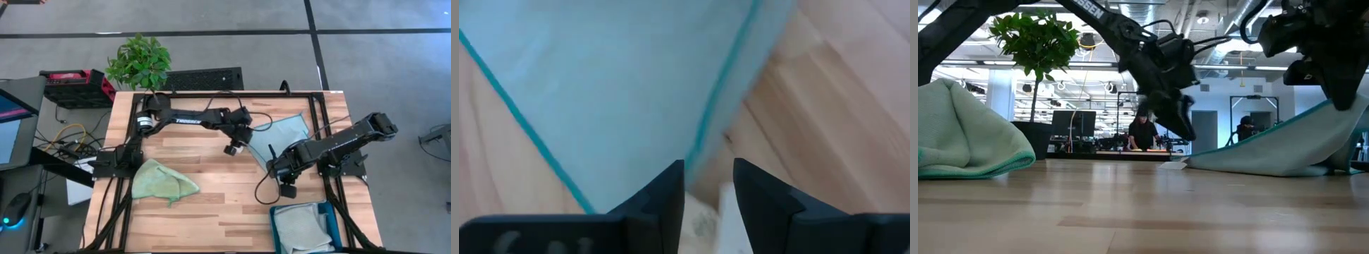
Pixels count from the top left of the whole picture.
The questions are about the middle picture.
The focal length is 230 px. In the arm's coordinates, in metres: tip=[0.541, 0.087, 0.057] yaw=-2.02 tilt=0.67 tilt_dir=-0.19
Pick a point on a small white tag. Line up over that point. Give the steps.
Small white tag: pixel (727, 211)
Where the gripper would land: (717, 178)
Error right in the image ~ 0.006 m
Error up in the image ~ -0.022 m
Image right, in the arm's axes = (cos(yaw), sin(yaw)) = (cos(-2.02), sin(-2.02)) = (-0.434, -0.901)
Image up, in the arm's axes = (-sin(yaw), cos(yaw)) = (0.901, -0.434)
Move = error right * image right + error up * image up = 0.006 * (-0.434, -0.901) + (-0.022) * (0.901, -0.434) = (-0.022, 0.004) m
New position = tip + move = (0.541, 0.087) + (-0.022, 0.004) = (0.519, 0.091) m
Length of the move = sqrt((-0.022)**2 + 0.004**2) = 0.022 m
Already lined up (within 0.02 m)? 0.022 >= 0.02, so no
